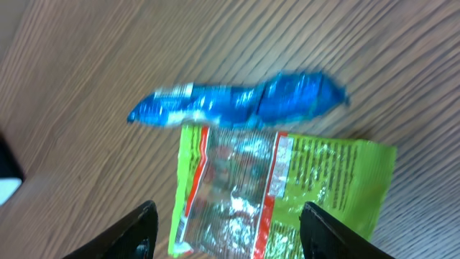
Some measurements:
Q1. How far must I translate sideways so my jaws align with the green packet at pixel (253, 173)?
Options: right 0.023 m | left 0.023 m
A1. right 0.023 m

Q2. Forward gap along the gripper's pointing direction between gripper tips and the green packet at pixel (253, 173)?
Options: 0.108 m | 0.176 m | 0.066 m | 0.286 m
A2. 0.108 m

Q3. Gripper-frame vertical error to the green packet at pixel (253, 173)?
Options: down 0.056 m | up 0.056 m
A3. down 0.056 m

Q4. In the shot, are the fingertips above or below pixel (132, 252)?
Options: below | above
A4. above

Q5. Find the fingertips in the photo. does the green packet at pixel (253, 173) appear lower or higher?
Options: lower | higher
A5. higher

